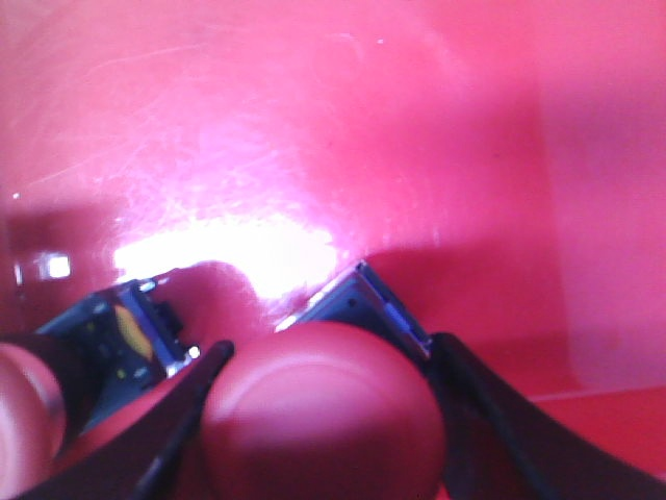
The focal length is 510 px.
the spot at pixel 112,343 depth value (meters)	0.13
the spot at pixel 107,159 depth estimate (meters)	0.16
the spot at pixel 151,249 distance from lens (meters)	0.16
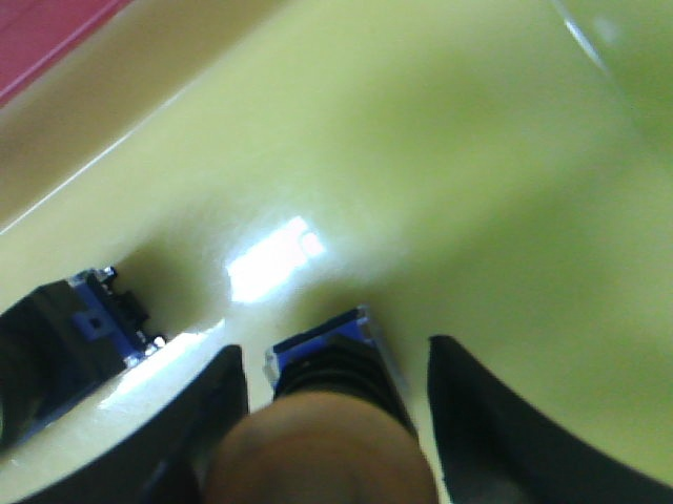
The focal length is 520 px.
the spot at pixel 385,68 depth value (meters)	0.15
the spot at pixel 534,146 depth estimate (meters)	0.15
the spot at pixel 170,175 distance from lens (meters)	0.16
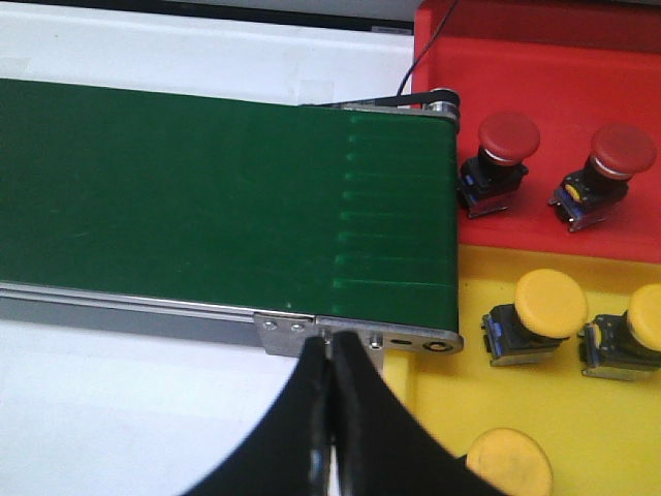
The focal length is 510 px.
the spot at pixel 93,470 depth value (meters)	0.30
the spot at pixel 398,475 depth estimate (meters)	0.06
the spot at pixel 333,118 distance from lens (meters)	0.35
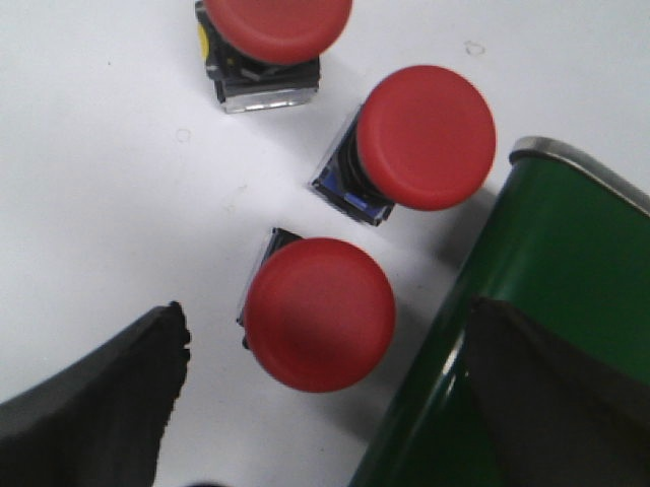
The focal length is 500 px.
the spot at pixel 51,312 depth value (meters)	0.18
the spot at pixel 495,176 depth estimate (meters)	0.22
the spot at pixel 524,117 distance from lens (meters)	0.22
